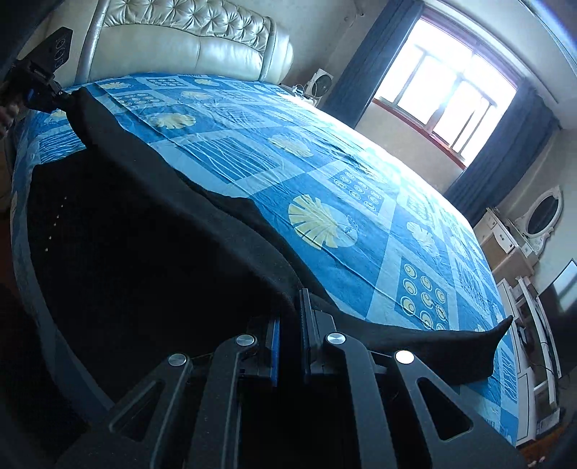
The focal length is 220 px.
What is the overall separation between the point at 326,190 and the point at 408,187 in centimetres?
62.0

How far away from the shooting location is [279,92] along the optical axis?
52.49 inches

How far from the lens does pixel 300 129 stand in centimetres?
72.6

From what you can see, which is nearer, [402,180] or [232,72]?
[402,180]

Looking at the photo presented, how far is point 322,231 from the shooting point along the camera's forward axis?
0.336 m

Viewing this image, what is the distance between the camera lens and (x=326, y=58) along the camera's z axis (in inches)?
85.40

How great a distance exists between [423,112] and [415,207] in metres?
2.654

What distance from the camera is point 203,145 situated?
0.377m

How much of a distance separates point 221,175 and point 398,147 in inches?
116.35

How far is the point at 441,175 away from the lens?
2392 millimetres

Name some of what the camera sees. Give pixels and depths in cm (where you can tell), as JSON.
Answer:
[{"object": "blue patterned bedspread", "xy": [325, 173], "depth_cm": 51.2}, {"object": "cream tufted headboard", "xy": [188, 43]}]

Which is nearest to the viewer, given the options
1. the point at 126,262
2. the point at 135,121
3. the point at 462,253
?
the point at 126,262

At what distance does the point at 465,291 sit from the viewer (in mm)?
436

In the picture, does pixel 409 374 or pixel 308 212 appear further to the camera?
pixel 308 212

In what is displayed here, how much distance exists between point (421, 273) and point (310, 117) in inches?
38.04

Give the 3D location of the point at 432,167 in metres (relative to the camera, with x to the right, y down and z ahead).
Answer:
(1.913, -1.003, 2.421)

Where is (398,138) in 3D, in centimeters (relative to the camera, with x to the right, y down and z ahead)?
(144.3, -139.0, 248.6)

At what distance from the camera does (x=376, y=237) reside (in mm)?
402
